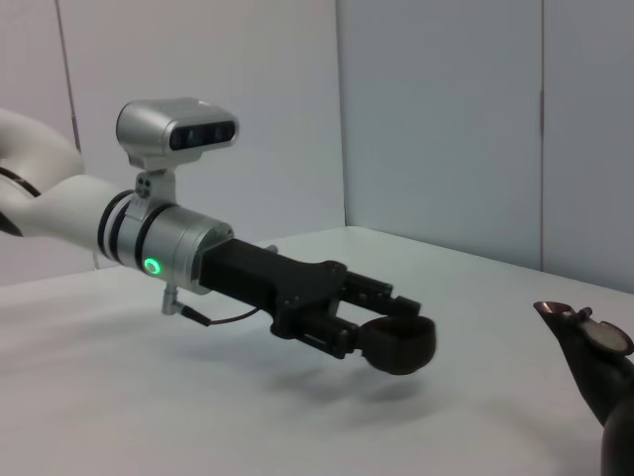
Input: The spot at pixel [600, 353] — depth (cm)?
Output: 28.0cm.
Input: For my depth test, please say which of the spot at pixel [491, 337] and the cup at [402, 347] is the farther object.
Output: The spot at pixel [491, 337].
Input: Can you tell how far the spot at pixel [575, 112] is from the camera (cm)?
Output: 62.1cm.
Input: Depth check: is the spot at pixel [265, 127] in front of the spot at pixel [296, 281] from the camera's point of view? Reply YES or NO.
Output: NO.
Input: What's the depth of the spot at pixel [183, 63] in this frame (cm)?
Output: 81.4cm.
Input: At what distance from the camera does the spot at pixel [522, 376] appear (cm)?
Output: 43.4cm.
